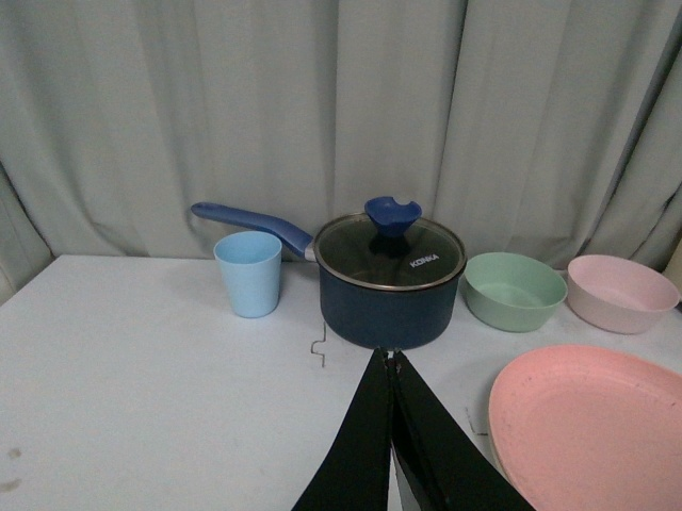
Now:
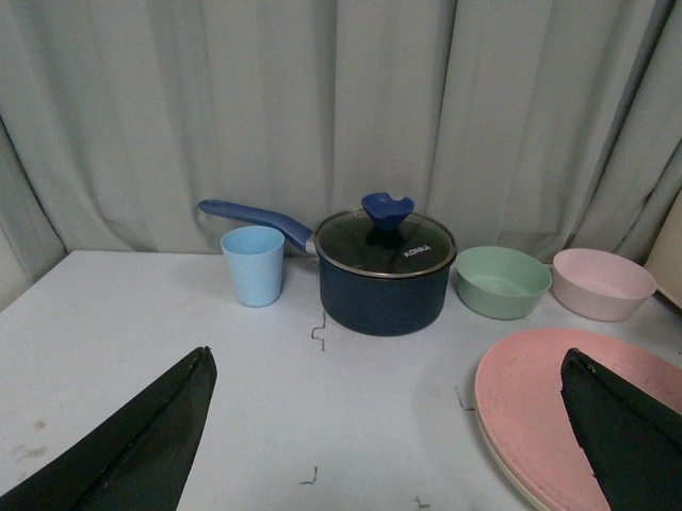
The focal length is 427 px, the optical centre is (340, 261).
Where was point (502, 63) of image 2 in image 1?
[518, 57]
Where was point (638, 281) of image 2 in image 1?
[659, 292]
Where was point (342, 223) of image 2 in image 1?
[343, 228]
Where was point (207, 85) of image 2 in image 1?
[198, 81]
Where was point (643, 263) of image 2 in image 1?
[662, 270]
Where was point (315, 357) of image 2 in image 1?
[315, 374]
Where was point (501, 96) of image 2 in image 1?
[515, 93]
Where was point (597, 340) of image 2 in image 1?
[618, 357]
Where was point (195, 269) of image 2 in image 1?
[188, 276]
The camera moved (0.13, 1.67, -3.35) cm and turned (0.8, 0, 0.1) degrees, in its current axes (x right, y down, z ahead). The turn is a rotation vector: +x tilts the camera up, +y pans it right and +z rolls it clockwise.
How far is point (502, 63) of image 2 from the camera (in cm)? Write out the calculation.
In image 1: (518, 57)
Lens distortion: small
Without the rotation = (518, 57) rotated by (-0.8, 0, -0.1) degrees = (516, 64)
Shift in x = 516 − 502 = 14 px
Pixels from centre = 516 − 340 = 176 px
Depth = (focal length × move right − pixels from centre × move ahead) ÷ shift = (427 × 0.13 − 176 × (-3.35)) ÷ 14 = (55.51 − (-589.6)) ÷ 14 = 645.11 ÷ 14 = 46.1 cm
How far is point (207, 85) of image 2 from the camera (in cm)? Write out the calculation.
In image 1: (198, 81)
Lens distortion: small
Without the rotation = (198, 81) rotated by (-0.8, 0, -0.1) degrees = (199, 88)
Shift in x = 199 − 207 = -8 px, too small to triangulate
Estimated depth ≈ 49.8 cm
